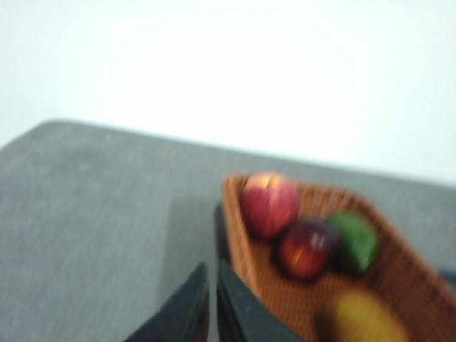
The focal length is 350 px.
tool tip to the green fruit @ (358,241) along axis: 8.7 in.
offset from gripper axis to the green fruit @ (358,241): 5.9 in to the right / 4.4 in down.
